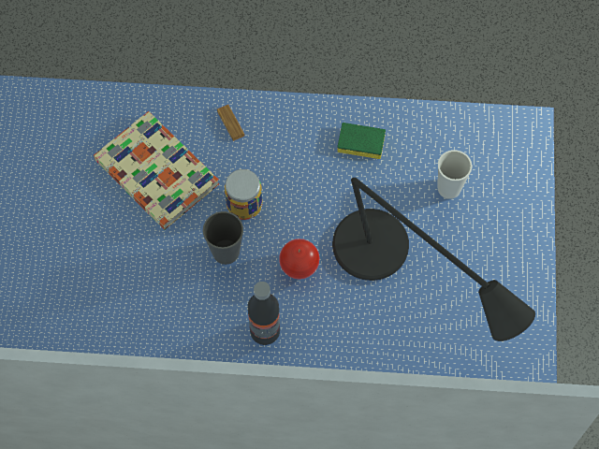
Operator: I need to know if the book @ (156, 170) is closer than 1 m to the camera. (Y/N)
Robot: N
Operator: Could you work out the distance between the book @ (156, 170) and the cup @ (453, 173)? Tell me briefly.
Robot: Somewhere around 0.62 m.
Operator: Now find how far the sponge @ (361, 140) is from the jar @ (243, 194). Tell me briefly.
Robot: Around 0.30 m.
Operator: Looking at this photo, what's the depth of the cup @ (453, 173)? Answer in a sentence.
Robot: Its depth is about 2.71 m.
